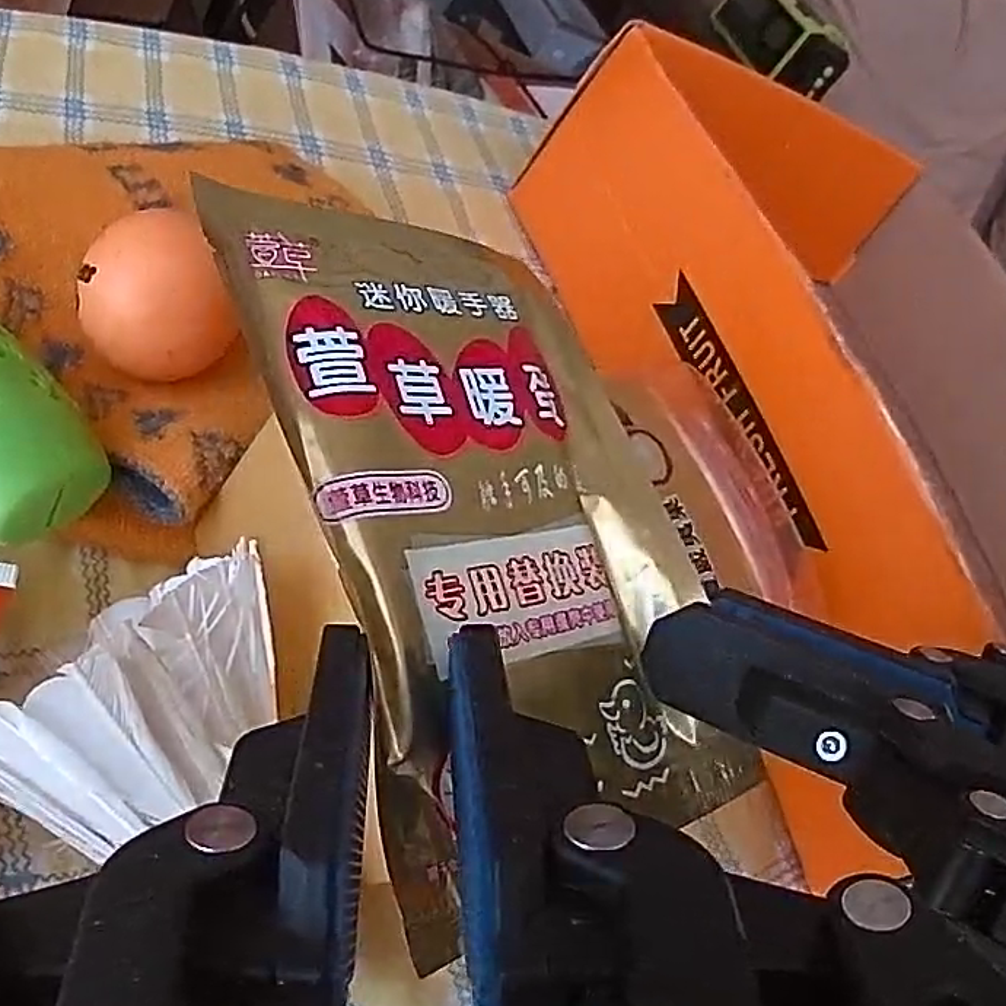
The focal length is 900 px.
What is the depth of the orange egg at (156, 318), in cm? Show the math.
True span ≈ 3.8 cm
Edges: (122, 214), (177, 380)
Span in pixels = √((177 − 122)² + (380 − 214)²) = 175 px
Depth = focal length × true span / span in pixels = 900 × 3.8 / 175 = 19.5 cm
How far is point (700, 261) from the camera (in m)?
0.268
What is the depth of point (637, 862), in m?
0.073
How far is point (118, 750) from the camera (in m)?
0.121
